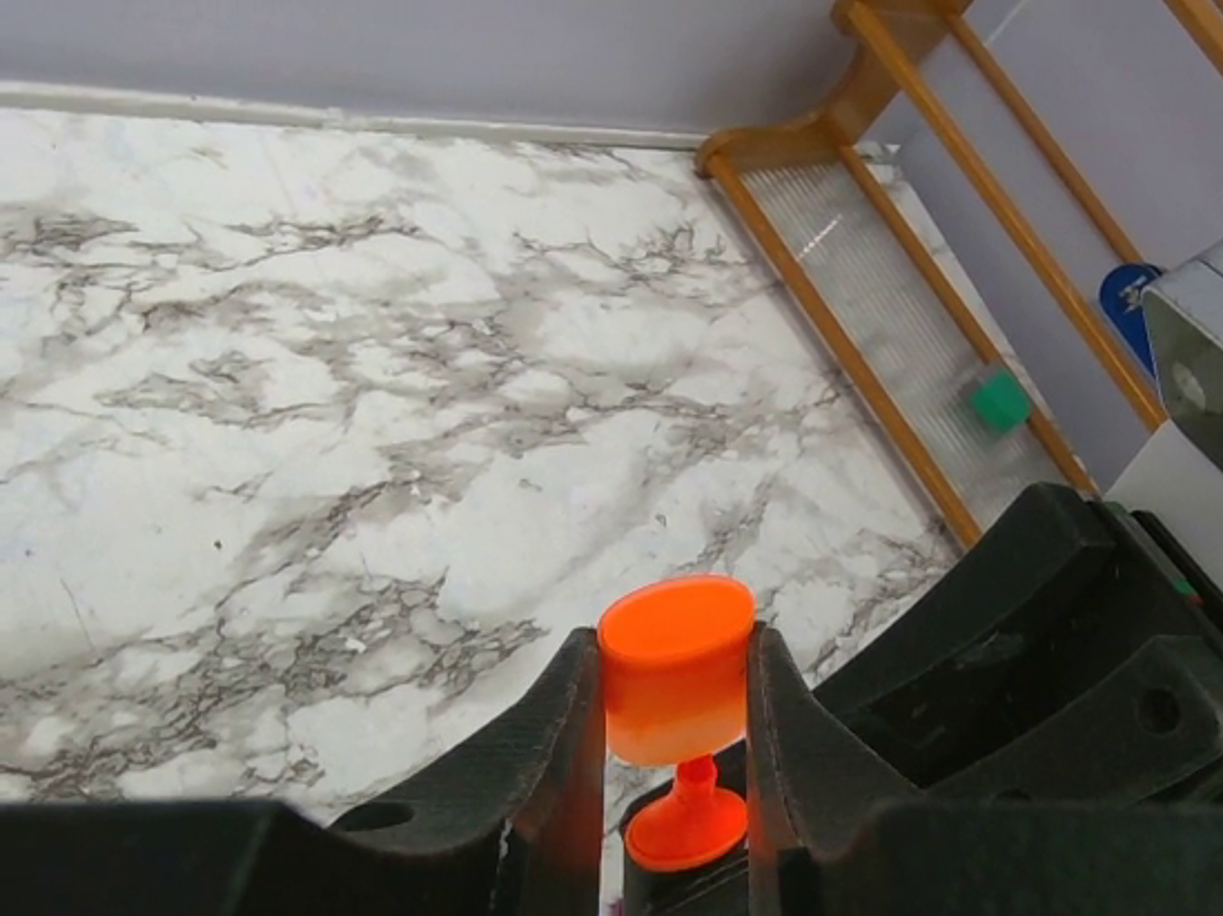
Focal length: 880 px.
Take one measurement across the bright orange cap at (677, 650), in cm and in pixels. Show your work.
Real size ~ 3.1 cm
Edges: (677, 580), (677, 761)
Size in pixels = 761 - 580 = 181 px
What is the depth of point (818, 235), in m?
0.709
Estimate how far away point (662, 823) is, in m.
0.178
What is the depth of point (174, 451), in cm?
38.4
